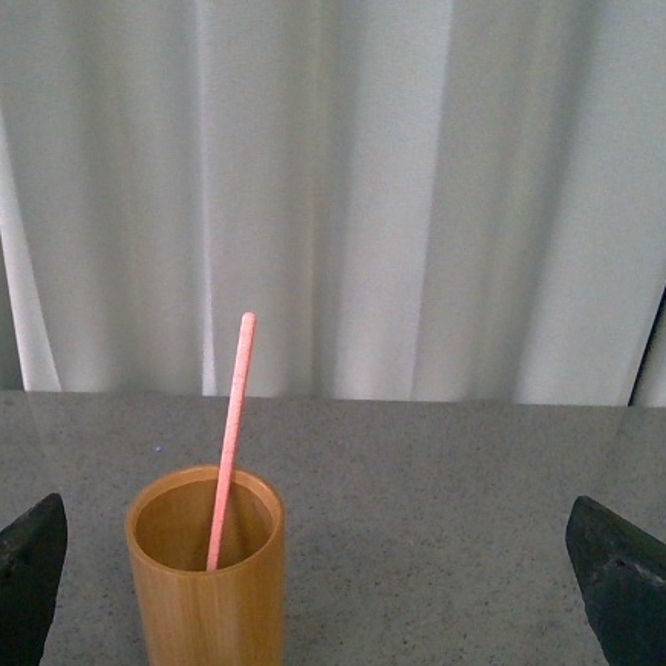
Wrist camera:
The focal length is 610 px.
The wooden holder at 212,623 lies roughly 223 mm from the fingertips.
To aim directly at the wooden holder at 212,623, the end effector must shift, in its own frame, down.
